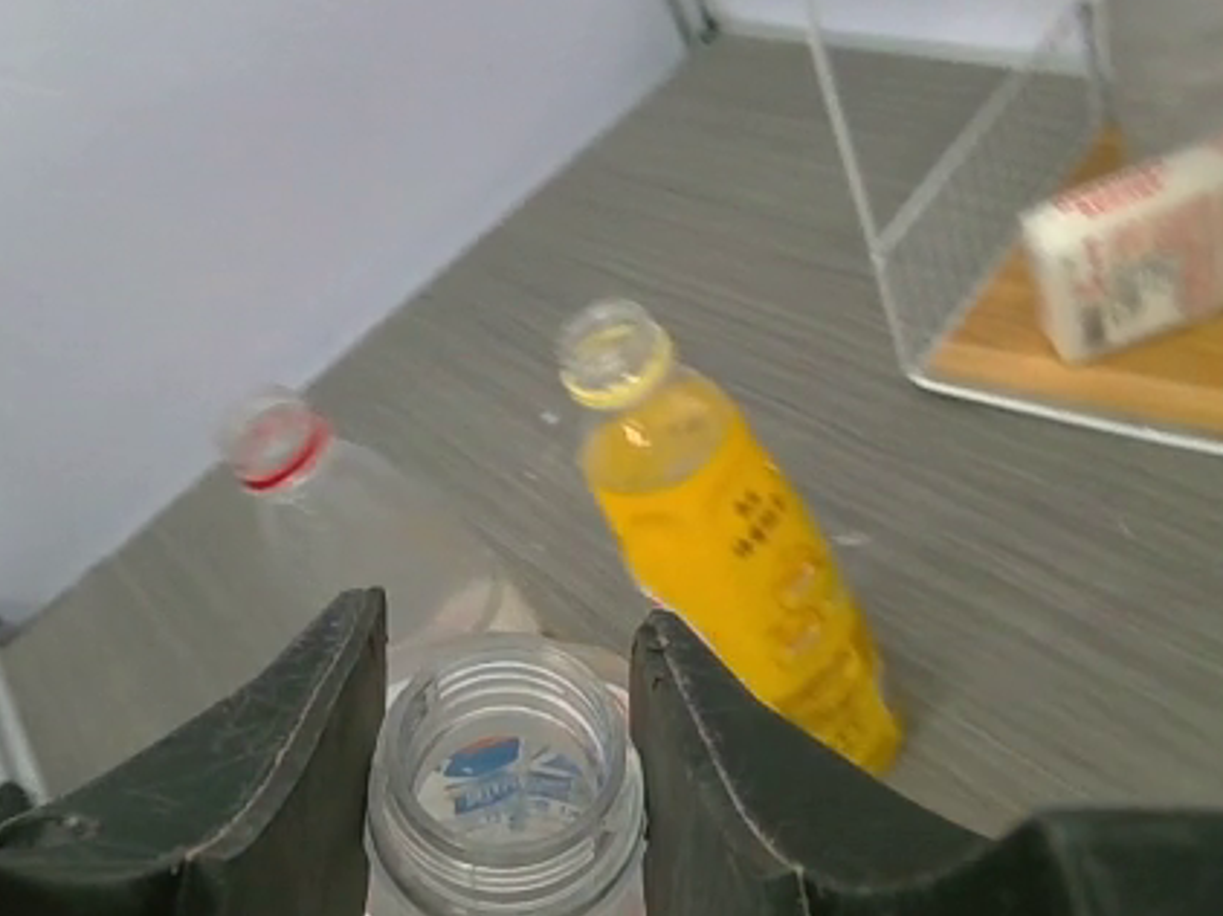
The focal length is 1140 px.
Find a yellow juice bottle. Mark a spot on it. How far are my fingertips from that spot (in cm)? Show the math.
Where the fingertips would meet: at (507, 628), depth ≈ 14.9 cm
Yellow juice bottle: at (720, 543), depth ≈ 33.3 cm
Forward = object depth − fingertip depth = 33.3 − 14.9 = 18.4 cm
Right of the fingertips ≈ 5.9 cm
Down from the fingertips ≈ -0.3 cm
Total distance = √(forward² + right² + down²) = √(18.4² + 5.9² + (-0.3)²) = 19.3 cm
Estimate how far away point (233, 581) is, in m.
0.69
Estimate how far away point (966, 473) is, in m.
0.49
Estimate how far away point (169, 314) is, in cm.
80.2
